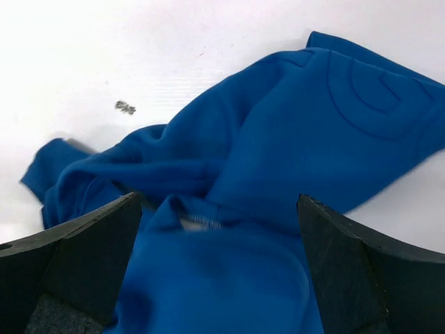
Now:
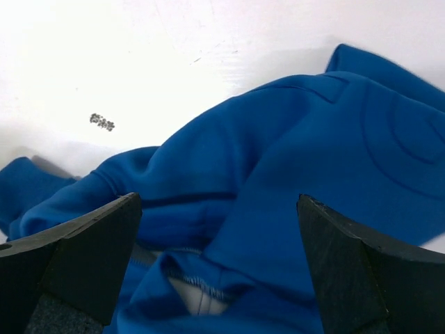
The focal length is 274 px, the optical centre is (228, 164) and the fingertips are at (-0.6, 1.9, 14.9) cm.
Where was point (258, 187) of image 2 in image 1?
[247, 144]
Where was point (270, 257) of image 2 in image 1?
[259, 196]
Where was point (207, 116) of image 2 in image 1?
[209, 93]
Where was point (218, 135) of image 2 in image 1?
[217, 104]
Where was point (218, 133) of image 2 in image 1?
[217, 102]
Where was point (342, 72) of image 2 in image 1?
[311, 47]
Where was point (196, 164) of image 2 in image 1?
[199, 130]
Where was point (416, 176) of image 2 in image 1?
[375, 123]
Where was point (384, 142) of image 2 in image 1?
[346, 97]
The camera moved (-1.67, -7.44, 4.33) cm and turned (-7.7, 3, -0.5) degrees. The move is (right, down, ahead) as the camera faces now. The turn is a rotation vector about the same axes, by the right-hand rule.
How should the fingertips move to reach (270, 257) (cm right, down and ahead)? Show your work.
Match in image 1: (259, 196)
Lens distortion: small
Corrected for the turn = (259, 196) rotated by (7.7, -3, 0.5) degrees = (244, 159)
Disparity in y = 159 - 257 = -98 px
Pixels from centre = 159 - 164 = -5 px
Depth = (focal length * move down - pixels from centre * move ahead) / disparity = (274 * (-7.44) - (-5) * 4.33) / (-98) = (-2038.56 - (-21.65)) / (-98) = -2016.91 / (-98) = 20.6 cm
Right of the camera = (x - centre x) * depth / focal length = (270 - 228) * 20.6 / 274 = 3.2 cm
Down from the camera = (y - centre y) * depth / focal length = (257 - 164) * 20.6 / 274 = 7.0 cm
Offset = (right, down, depth) - fingertips = (3.2, 7.0, 20.6) - (-0.6, 1.9, 14.9) = (3.8, 5.1, 5.7) cm
Would the fingertips close on that exact spot? no
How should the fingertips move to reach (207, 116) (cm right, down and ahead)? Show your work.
Match in image 1: (209, 93)
Lens distortion: small
Corrected for the turn = (209, 93) rotated by (7.7, -3, 0.5) degrees = (194, 51)
Disparity in y = 51 - 116 = -65 px
Pixels from centre = 51 - 164 = -113 px
Depth = (focal length * move down - pixels from centre * move ahead) / disparity = (274 * (-7.44) - (-113) * 4.33) / (-65) = (-2038.56 - (-489.29)) / (-65) = -1549.27 / (-65) = 23.8 cm
Right of the camera = (x - centre x) * depth / focal length = (207 - 228) * 23.8 / 274 = -1.8 cm
Down from the camera = (y - centre y) * depth / focal length = (116 - 164) * 23.8 / 274 = -4.2 cm
Offset = (right, down, depth) - fingertips = (-1.8, -4.2, 23.8) - (-0.6, 1.9, 14.9) = (-1.2, -6.1, 8.9) cm
Would the fingertips close on that exact spot? no
